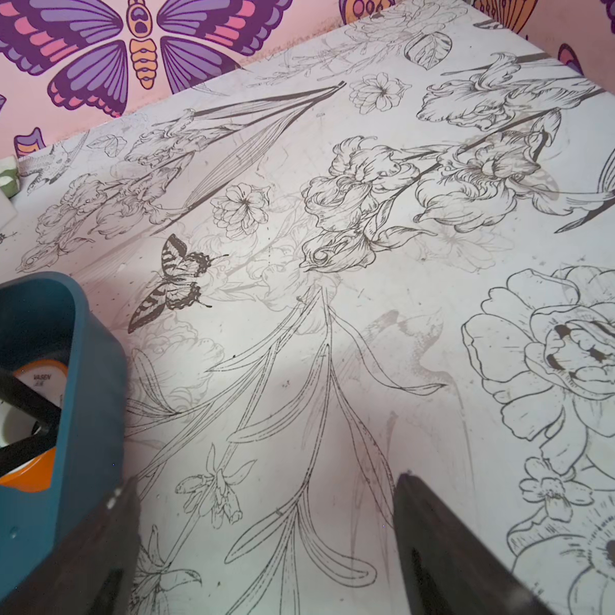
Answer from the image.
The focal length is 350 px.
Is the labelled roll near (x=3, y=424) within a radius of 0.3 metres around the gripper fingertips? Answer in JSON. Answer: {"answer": true}
